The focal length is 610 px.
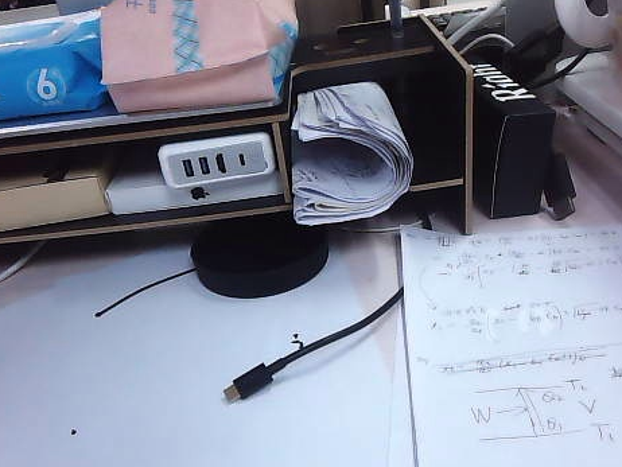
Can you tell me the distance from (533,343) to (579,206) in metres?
0.17

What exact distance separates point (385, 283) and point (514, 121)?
0.474 ft

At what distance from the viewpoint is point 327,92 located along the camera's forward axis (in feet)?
1.51

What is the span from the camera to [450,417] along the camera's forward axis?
0.29 meters

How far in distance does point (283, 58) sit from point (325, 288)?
159 millimetres

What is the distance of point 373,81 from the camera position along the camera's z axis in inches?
19.73

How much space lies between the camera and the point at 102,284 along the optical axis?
452 mm

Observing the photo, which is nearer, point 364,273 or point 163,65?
point 163,65

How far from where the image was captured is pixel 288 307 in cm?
39.6

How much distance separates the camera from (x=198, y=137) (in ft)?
1.37

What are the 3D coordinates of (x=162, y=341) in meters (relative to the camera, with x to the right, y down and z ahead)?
(-0.093, 0.068, 0.382)

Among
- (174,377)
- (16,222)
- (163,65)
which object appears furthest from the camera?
(16,222)

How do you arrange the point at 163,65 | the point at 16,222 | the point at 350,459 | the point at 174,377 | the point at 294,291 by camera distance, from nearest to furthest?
the point at 350,459 < the point at 174,377 < the point at 163,65 < the point at 294,291 < the point at 16,222

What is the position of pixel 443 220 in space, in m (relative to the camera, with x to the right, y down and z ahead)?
(0.102, -0.010, 0.470)

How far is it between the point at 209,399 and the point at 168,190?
0.562 feet

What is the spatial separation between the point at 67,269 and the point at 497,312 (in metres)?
0.32

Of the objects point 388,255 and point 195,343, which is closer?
point 195,343

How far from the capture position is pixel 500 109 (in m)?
0.44

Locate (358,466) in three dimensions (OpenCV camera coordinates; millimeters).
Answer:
(22, 107, 278)

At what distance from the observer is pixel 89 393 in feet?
1.14

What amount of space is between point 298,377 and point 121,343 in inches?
4.82

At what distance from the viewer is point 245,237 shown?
45.1cm
